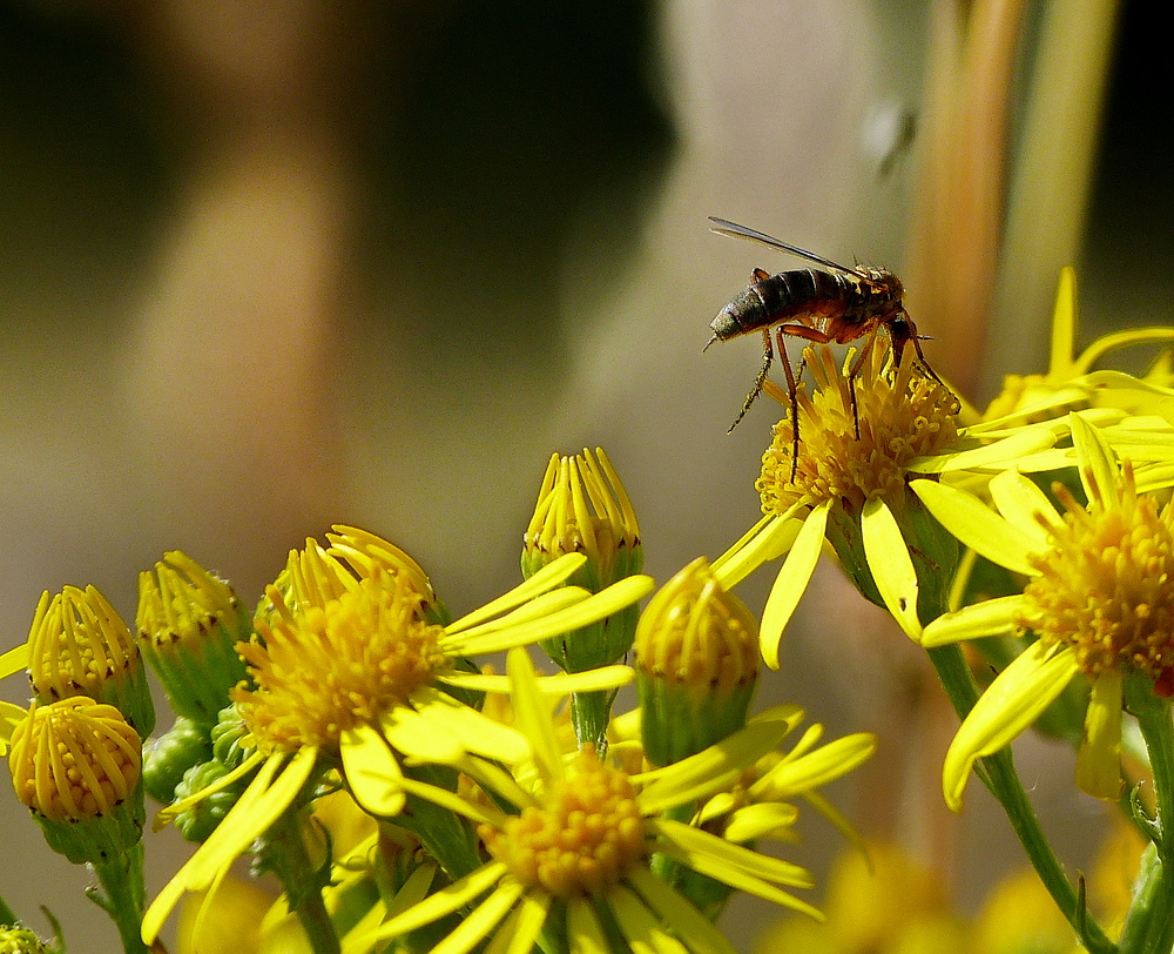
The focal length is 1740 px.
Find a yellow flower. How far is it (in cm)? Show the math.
Pixel: (375, 686)
Opposite edges: (156, 820), (582, 559)
Size in pixels = √((582 − 156)² + (820 − 559)²) = 500 px
True size ≈ 1.9 cm
Depth = focal length × true size / size in pixels = 1740 × 1.9 / 500 = 6.6 cm
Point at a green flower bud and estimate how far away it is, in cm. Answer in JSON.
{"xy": [694, 665], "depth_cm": 6.5}
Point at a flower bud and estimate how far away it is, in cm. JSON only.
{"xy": [596, 536], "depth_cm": 7.3}
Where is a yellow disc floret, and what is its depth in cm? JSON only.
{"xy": [338, 664], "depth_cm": 6.5}
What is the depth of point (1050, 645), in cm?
6.6
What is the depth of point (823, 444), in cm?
7.6
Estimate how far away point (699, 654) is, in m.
0.066
